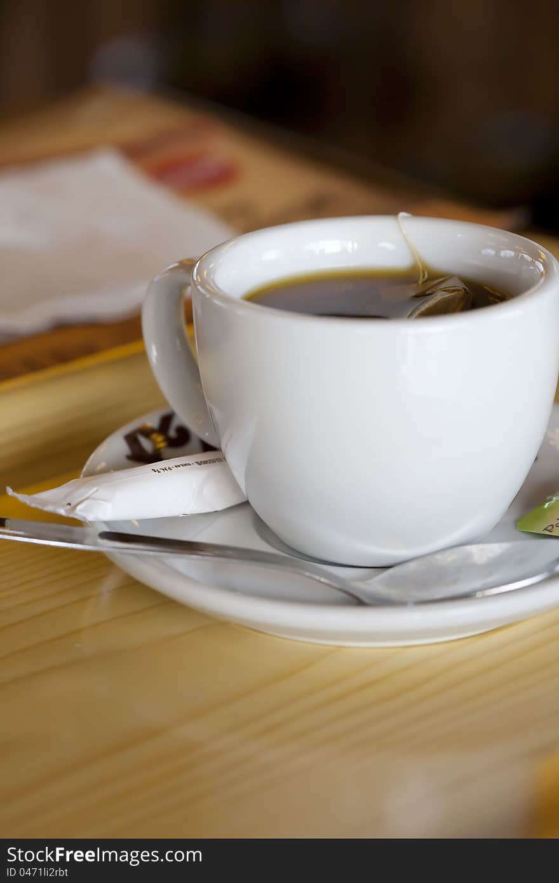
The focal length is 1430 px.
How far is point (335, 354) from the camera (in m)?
0.302
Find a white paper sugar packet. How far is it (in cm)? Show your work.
Position in the image: (146, 491)
Opposite edges: (9, 495), (235, 482)
Size in pixels = sqrt((235 - 9)^2 + (495 - 482)^2) = 226 px
Physical size: about 5.4 cm
Depth = focal length * physical size / size in pixels = 1430 * 5.4 / 226 = 34.2 cm
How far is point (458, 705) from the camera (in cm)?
29.4
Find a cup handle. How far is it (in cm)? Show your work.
Position in the image: (175, 348)
Opposite edges: (161, 274), (208, 443)
Size in pixels = sqrt((208 - 161)^2 + (443 - 274)^2) = 175 px
Physical size: about 4.7 cm
Depth = focal length * physical size / size in pixels = 1430 * 4.7 / 175 = 38.4 cm
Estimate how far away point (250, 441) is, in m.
0.326
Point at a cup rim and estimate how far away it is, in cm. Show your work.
Position in the image: (375, 323)
Opposite edges: (192, 278), (552, 283)
Size in pixels = sqrt((552 - 192)^2 + (283 - 278)^2) = 360 px
Physical size: about 7.9 cm
Depth = focal length * physical size / size in pixels = 1430 * 7.9 / 360 = 31.4 cm
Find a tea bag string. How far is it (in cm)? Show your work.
Position in the image: (411, 247)
Opposite edges: (399, 212), (424, 282)
Size in pixels = sqrt((424 - 399)^2 + (282 - 212)^2) = 74 px
Physical size: about 1.9 cm
Depth = focal length * physical size / size in pixels = 1430 * 1.9 / 74 = 36.7 cm
